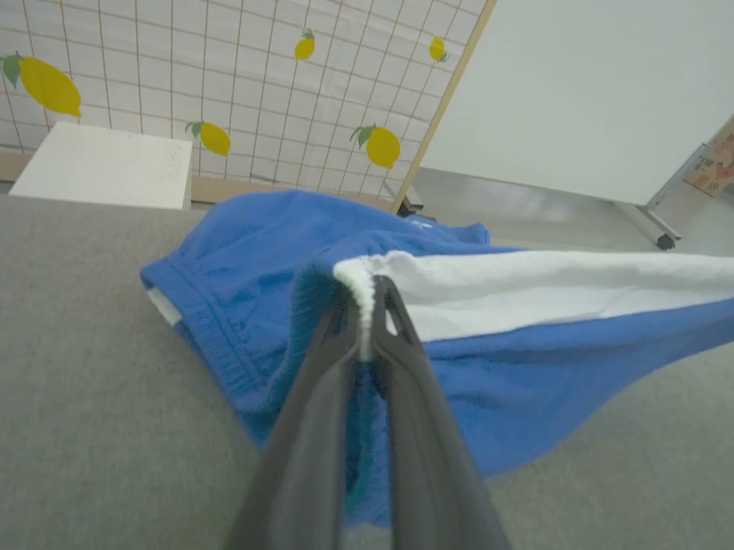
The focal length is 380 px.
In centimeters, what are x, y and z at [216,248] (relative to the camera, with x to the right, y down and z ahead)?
(-8.4, -1.5, 20.5)

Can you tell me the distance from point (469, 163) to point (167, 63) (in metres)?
0.801

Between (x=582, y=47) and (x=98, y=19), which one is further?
(x=582, y=47)

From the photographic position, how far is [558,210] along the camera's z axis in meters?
1.351

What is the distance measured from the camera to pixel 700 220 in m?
1.903

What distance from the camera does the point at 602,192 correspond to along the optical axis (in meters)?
1.321

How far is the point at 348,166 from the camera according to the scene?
0.791m

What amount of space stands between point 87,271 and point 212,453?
12.0 centimetres

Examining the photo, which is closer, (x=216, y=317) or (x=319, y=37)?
(x=216, y=317)

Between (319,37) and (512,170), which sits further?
(512,170)

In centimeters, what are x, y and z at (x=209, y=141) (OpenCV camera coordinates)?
(-29.7, -25.3, 67.9)

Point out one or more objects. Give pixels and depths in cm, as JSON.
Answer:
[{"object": "lemon-printed grid screen", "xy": [246, 69], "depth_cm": 60.1}, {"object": "white box", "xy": [100, 166], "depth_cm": 55.1}]

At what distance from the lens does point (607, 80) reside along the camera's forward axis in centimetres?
96.9

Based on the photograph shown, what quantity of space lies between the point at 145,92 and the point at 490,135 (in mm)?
833

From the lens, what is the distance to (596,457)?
0.211m

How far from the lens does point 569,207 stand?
1.403 meters

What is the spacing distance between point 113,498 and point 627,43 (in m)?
1.255

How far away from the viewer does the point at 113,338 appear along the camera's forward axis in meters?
0.167
